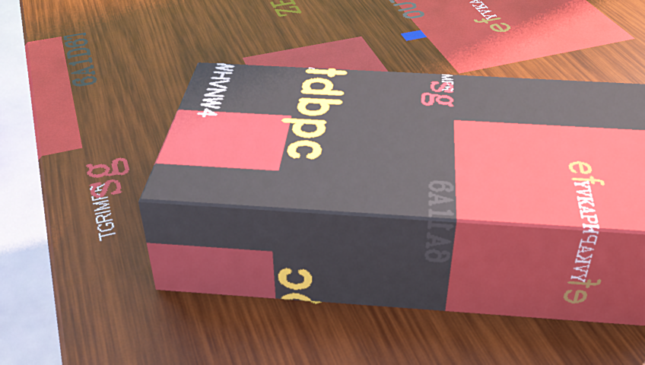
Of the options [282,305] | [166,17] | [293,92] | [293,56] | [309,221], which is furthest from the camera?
[166,17]

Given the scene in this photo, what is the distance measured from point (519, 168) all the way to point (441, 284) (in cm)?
4.7

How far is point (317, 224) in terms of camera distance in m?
0.264

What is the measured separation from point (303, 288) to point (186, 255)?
0.041m

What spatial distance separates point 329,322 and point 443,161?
0.221 feet

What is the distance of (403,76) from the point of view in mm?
321

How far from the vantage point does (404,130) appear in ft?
0.963

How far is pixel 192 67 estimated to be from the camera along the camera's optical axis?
16.12 inches

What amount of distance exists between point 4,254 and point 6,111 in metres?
0.395

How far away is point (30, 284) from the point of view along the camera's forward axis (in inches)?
46.62

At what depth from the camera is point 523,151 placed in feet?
0.929

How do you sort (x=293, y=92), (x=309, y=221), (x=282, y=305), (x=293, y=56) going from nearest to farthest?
(x=309, y=221)
(x=282, y=305)
(x=293, y=92)
(x=293, y=56)

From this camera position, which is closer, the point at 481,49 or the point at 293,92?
the point at 293,92

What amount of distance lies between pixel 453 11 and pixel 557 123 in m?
0.173

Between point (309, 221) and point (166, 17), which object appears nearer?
point (309, 221)

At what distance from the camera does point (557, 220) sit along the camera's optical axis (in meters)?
0.256

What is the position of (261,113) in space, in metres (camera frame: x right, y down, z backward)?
(-0.023, -0.025, -0.302)

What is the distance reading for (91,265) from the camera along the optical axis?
11.91 inches

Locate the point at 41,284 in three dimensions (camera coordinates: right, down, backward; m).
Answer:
(-0.406, 0.147, -1.184)

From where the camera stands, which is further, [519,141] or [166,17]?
[166,17]

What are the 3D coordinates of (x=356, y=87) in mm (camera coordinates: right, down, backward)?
(13, -36, -315)

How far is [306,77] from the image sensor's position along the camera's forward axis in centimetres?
32.1

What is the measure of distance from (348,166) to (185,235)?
59 mm
